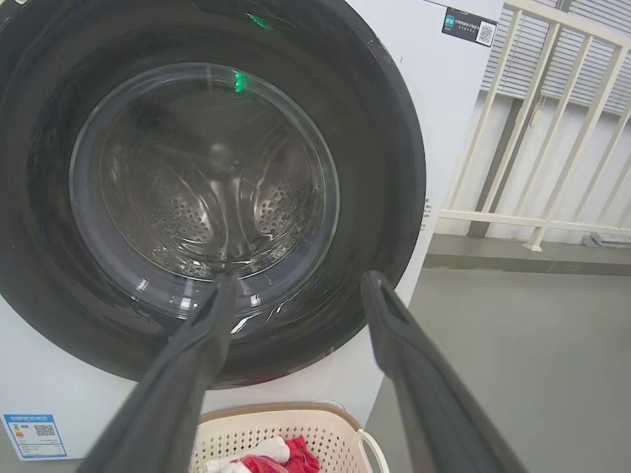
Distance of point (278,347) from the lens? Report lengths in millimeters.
427mm
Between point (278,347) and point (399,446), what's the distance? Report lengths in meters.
0.380m
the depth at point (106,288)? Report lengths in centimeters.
36.6cm
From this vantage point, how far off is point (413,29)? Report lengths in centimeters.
33.3cm
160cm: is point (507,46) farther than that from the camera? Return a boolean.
false
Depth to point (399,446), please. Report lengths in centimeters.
61.9cm
